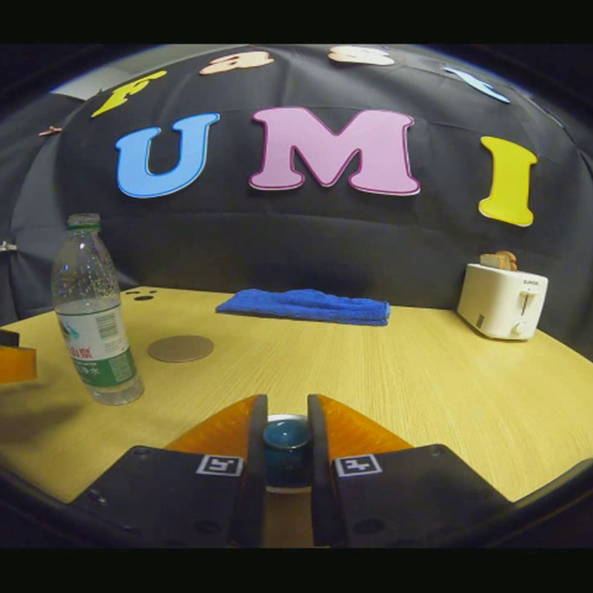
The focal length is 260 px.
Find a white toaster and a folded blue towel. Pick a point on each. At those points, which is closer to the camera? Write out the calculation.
White toaster: at (502, 301), depth ≈ 38.3 cm
Folded blue towel: at (306, 306), depth ≈ 58.3 cm
Comparison: 38.3 < 58.3
Closer: white toaster
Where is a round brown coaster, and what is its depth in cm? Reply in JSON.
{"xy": [180, 348], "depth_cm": 39.1}
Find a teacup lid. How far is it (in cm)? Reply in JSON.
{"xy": [287, 436], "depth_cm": 10.0}
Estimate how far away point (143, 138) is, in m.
0.56
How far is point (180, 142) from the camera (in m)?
0.55
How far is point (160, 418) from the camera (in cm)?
22.0
